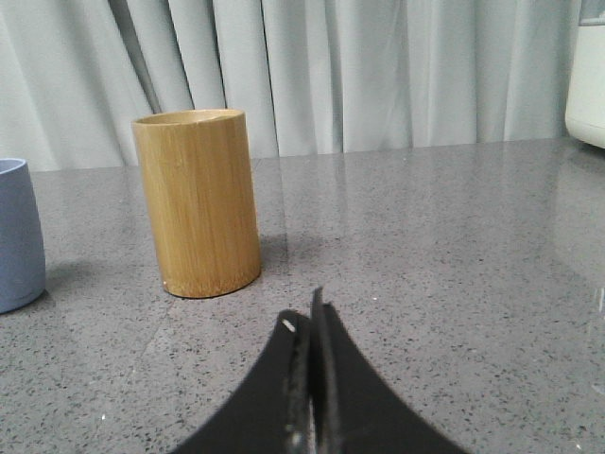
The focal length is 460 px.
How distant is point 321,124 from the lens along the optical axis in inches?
30.13

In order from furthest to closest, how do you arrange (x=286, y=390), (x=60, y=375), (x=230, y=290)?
(x=230, y=290) → (x=60, y=375) → (x=286, y=390)

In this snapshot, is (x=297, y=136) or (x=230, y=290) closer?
(x=230, y=290)

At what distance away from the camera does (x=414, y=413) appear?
7.1 cm

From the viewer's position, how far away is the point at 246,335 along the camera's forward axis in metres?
0.299

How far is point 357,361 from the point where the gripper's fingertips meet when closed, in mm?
32

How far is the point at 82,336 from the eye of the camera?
31.5 cm

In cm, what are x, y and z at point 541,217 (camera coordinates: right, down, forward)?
(22.9, 0.1, 44.4)

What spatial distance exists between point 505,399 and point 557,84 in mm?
622

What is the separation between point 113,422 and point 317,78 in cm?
61.2

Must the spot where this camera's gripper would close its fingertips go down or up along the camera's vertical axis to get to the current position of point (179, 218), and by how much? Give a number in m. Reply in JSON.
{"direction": "up", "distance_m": 0.031}

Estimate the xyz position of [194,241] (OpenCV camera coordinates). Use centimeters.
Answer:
(-7.5, 1.8, 33.2)

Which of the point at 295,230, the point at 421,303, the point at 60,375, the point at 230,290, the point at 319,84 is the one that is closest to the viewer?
the point at 60,375

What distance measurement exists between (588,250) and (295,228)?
0.828 feet

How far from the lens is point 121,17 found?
0.708 metres

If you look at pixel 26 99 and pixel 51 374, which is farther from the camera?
pixel 26 99

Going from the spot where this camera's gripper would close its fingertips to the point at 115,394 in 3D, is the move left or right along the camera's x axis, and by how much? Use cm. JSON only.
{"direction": "left", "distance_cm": 10.3}

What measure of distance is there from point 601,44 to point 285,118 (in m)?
0.432

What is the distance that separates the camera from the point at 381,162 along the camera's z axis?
27.07 inches

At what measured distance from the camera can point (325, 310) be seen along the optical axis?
0.112 metres

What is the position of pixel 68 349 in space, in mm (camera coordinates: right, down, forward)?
(-148, 86, 302)

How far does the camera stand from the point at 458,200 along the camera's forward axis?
0.507 m

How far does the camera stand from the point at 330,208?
515 mm

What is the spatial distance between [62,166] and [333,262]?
2.032 feet

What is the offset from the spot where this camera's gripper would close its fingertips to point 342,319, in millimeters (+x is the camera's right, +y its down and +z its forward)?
(25, 36, 191)

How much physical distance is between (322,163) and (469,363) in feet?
1.612

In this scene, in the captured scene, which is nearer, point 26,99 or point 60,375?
point 60,375
